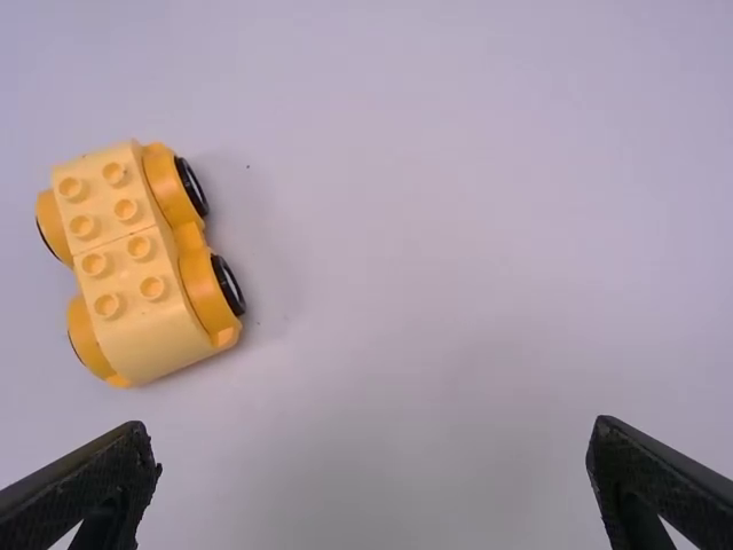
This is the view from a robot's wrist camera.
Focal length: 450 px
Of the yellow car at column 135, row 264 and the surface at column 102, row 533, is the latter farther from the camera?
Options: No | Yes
No
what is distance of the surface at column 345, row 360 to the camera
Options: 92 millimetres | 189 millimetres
189 millimetres
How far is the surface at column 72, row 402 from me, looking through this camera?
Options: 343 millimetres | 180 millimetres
180 millimetres
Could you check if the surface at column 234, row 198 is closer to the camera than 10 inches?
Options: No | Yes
Yes
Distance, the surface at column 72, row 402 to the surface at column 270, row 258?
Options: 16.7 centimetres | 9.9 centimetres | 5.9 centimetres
9.9 centimetres
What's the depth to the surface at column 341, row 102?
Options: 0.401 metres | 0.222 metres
0.222 metres
